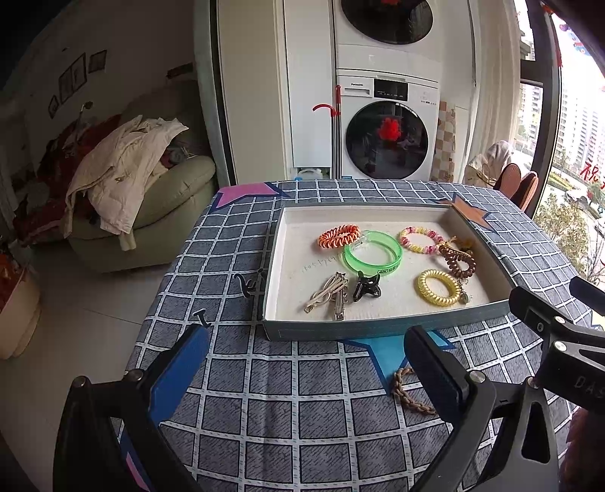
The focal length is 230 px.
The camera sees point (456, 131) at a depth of 1115 millimetres.
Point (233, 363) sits 197 millimetres from the camera.
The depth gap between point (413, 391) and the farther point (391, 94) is 806 millimetres.
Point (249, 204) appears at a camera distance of 442 millimetres.
